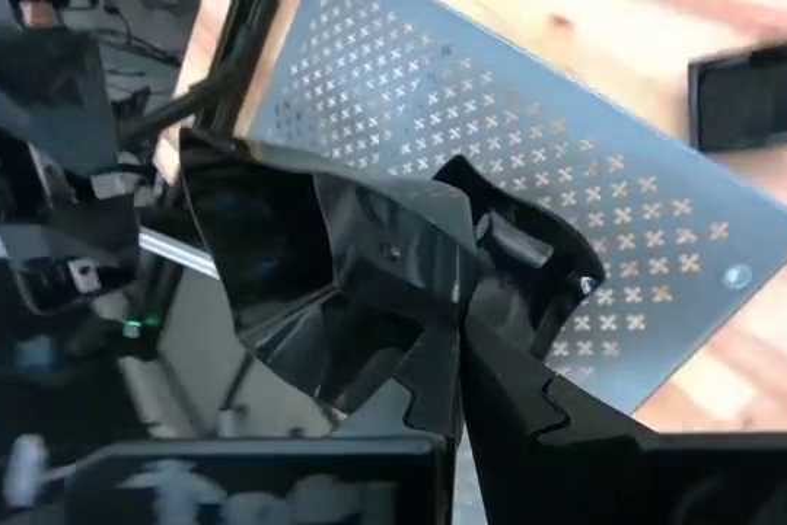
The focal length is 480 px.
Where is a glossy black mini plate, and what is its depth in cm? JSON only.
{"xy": [748, 82], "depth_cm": 28.7}
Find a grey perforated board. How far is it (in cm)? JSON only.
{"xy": [404, 89], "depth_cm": 27.1}
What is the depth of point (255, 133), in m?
0.356
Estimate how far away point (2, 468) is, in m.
2.103
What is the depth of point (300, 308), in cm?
15.5
